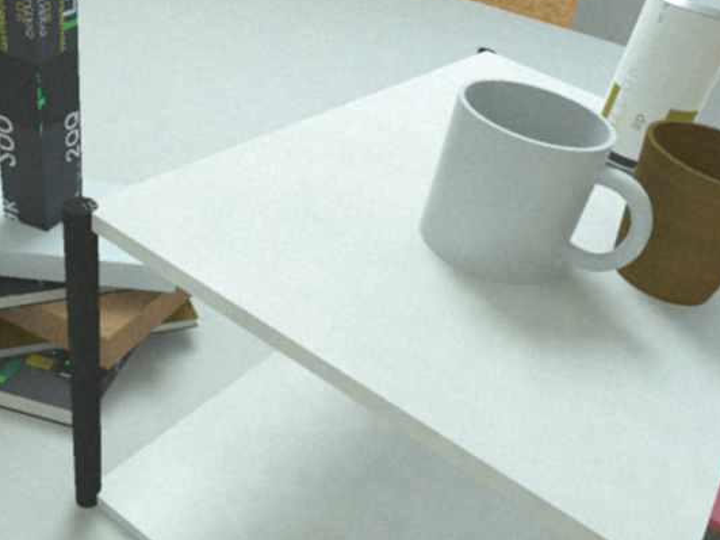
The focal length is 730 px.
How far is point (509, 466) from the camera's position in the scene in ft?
0.922

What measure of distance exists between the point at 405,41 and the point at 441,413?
1.284m

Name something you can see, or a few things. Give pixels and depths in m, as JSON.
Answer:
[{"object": "mug", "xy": [524, 186], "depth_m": 0.353}, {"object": "can", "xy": [669, 64], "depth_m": 0.496}, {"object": "cup", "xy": [704, 207], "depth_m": 0.363}]

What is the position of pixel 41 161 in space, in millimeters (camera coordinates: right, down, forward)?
(-230, -78, 531)

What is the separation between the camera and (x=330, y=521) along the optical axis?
50.9 centimetres

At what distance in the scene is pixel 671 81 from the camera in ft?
1.642

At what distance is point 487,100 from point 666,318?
0.505 feet

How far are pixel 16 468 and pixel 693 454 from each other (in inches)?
17.08

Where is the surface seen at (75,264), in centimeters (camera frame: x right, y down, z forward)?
(-14.6, -0.2, 37.6)

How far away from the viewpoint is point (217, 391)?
602 mm

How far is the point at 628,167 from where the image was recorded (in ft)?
1.765

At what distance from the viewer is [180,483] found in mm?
509

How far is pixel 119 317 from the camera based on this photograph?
56.0cm

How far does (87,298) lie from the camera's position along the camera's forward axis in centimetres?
39.0
